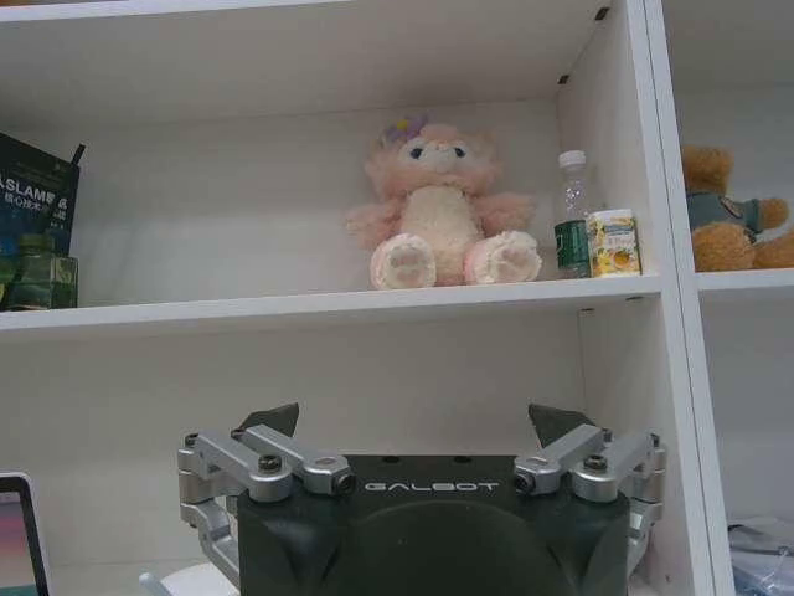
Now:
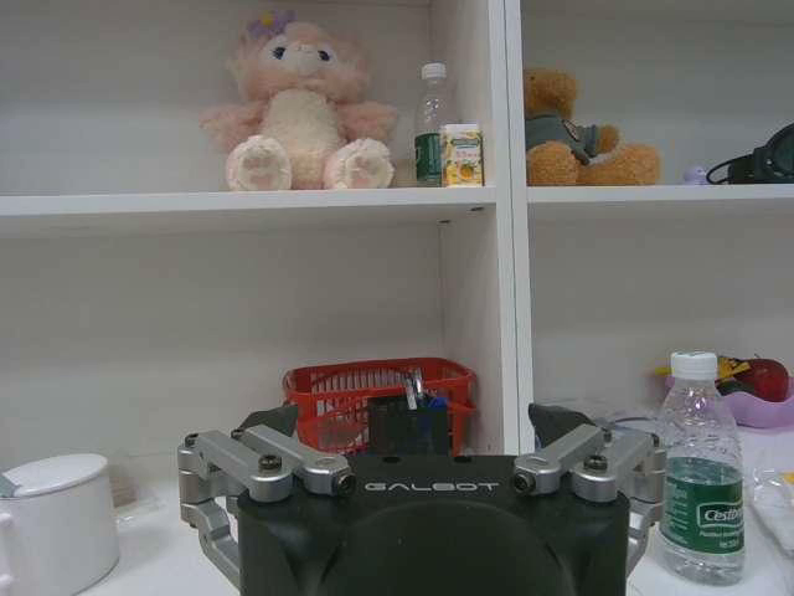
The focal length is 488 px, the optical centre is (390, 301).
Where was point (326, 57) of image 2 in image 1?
[462, 154]
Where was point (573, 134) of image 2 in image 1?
[733, 211]
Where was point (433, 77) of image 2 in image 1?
[572, 165]
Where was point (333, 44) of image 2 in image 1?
[466, 141]
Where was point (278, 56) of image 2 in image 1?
[416, 157]
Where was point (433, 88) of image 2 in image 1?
[573, 176]
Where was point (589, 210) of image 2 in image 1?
[766, 294]
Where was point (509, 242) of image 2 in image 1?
[679, 335]
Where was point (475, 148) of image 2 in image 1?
[630, 234]
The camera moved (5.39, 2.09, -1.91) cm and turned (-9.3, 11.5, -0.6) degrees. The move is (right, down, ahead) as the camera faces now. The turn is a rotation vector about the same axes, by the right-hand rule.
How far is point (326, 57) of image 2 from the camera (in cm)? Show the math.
Match in image 1: (462, 154)
Lens distortion: small
Without the rotation = (462, 154) rotated by (9.3, -11.5, 0.6) degrees = (367, 64)
Disparity in x = 367 - 326 = 41 px
Pixels from centre = 367 - 390 = -23 px
Depth = (focal length · move right - pixels from centre · move ahead) / disparity = (488 · 5.39 - (-23) · (-1.91)) / 41 = (2630.32 - 43.93) / 41 = 2586.39 / 41 = 63.1 cm
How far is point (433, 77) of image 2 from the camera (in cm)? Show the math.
Match in image 1: (572, 165)
Lens distortion: small
Without the rotation = (572, 165) rotated by (9.3, -11.5, 0.6) degrees = (476, 86)
Disparity in x = 476 - 433 = 43 px
Pixels from centre = 476 - 390 = 86 px
Depth = (focal length · move right - pixels from centre · move ahead) / disparity = (488 · 5.39 - 86 · (-1.91)) / 43 = (2630.32 - (-164.26)) / 43 = 2794.58 / 43 = 65.0 cm
